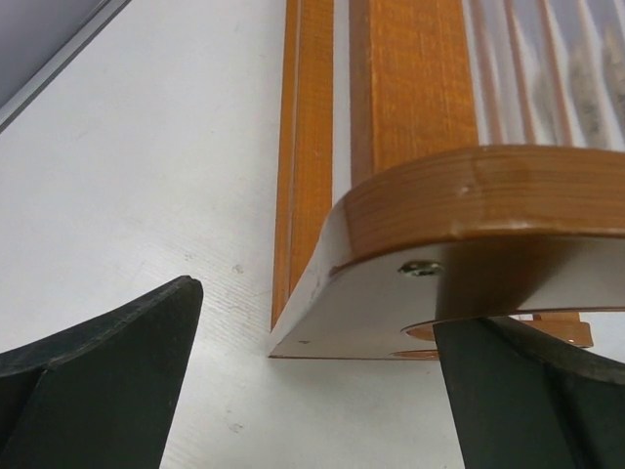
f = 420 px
* **the point at (x=271, y=292) depth from viewpoint:** 34.8 centimetres.
* **3D distance between the point at (x=69, y=133) and the point at (x=445, y=433):** 40.0 centimetres.
* **farther of the point at (x=9, y=359) and the point at (x=69, y=133):** The point at (x=69, y=133).
* **depth of the point at (x=246, y=322):** 33.7 centimetres.
* **distance camera to the point at (x=437, y=447):** 32.6 centimetres.
